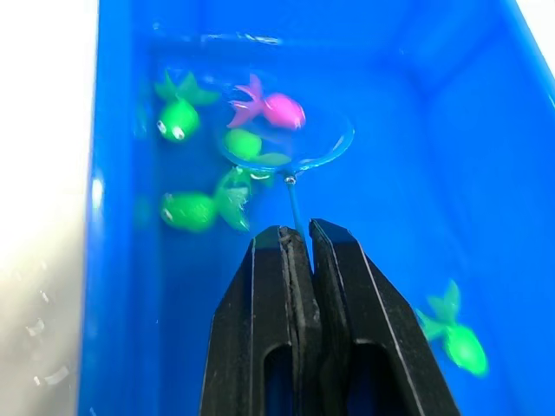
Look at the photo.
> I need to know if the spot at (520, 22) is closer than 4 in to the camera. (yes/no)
no
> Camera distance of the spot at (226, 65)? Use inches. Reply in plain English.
Along the camera's viewing axis, the spot at (226, 65) is 7.9 in out.
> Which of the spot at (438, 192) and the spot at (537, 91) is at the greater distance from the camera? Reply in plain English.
Given the spot at (438, 192) and the spot at (537, 91), the farther one from the lens is the spot at (438, 192).
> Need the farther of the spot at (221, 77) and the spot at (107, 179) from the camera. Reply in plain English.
Between the spot at (221, 77) and the spot at (107, 179), the one lying at greater depth is the spot at (221, 77).
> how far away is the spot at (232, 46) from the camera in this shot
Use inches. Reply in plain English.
The spot at (232, 46) lies at roughly 7.7 in from the camera.
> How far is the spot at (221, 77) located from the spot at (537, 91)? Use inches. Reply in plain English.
Measured in 3D, the distance from the spot at (221, 77) to the spot at (537, 91) is 6.4 in.
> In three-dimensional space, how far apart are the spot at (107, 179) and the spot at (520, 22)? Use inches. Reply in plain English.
The segment joining the spot at (107, 179) and the spot at (520, 22) has a length of 8.0 in.
